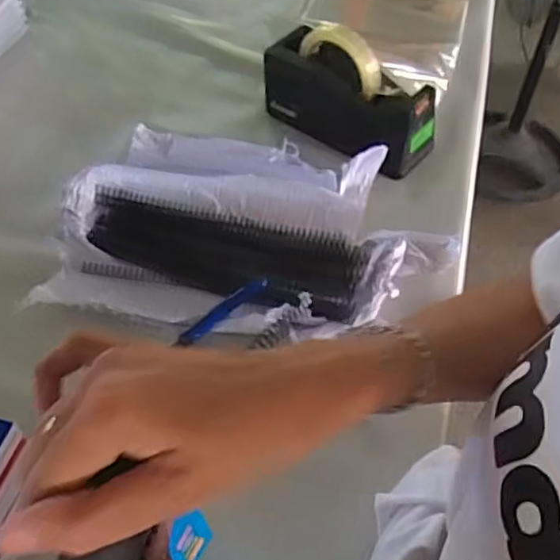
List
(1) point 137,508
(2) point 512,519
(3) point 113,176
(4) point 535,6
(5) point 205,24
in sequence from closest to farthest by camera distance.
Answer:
1. (1) point 137,508
2. (2) point 512,519
3. (3) point 113,176
4. (5) point 205,24
5. (4) point 535,6

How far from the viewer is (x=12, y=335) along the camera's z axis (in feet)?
1.873

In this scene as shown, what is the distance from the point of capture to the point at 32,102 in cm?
79.1

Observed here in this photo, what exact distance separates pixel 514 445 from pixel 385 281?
1.064 ft

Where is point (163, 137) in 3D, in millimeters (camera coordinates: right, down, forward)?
(-131, -160, 701)

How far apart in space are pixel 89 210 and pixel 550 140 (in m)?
1.478

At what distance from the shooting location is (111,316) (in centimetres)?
58.8

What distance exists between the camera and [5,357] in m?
0.556

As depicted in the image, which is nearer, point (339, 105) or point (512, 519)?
point (512, 519)

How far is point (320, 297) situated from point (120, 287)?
7.58 inches

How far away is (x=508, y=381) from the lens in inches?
11.15

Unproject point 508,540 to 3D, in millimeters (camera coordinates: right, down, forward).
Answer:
(92, 105, 255)

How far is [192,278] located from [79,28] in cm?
45.2

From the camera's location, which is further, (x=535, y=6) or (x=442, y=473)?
(x=535, y=6)

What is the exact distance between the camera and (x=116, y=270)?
2.027 feet

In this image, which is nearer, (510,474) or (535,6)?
(510,474)

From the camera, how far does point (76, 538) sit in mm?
218

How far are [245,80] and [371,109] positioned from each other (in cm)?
19.5

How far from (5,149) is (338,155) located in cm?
40.8

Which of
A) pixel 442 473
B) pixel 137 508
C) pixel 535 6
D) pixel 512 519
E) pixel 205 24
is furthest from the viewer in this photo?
pixel 535 6

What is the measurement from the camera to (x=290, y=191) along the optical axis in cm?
66.3

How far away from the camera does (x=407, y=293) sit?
0.603 m

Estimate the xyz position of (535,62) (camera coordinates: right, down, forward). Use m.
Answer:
(0.601, -0.512, 1.439)
